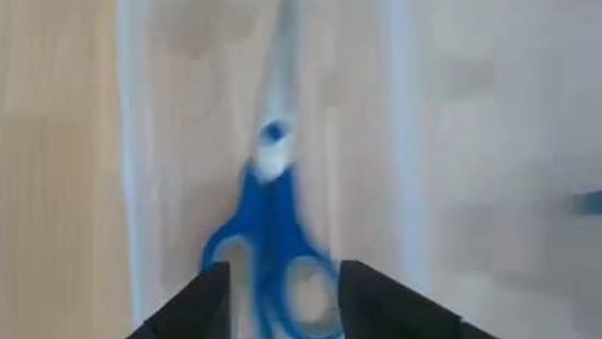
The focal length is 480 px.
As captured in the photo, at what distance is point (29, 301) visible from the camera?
218 millimetres

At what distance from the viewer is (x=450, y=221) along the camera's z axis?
0.266 meters

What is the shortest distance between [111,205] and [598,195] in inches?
10.47

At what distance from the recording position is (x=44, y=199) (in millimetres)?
223

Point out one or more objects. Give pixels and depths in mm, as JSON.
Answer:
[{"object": "blue-handled scissors", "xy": [272, 241], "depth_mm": 240}]

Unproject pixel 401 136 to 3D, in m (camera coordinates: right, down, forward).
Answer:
(0.052, -0.017, 0.264)

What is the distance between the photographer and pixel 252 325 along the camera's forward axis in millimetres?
238

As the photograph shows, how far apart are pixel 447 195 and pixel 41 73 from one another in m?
0.222

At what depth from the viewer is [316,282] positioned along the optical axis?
0.812 feet

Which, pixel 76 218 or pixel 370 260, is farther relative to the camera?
pixel 370 260

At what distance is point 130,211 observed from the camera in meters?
0.231

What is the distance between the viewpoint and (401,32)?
0.882 ft

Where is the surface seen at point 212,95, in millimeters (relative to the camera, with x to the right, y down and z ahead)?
(-47, -38, 245)

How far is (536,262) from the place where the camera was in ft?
0.902

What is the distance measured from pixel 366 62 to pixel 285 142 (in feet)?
0.202

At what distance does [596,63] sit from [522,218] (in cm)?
9.8

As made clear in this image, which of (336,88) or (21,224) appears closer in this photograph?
(21,224)

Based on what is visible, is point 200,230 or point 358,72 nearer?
point 200,230
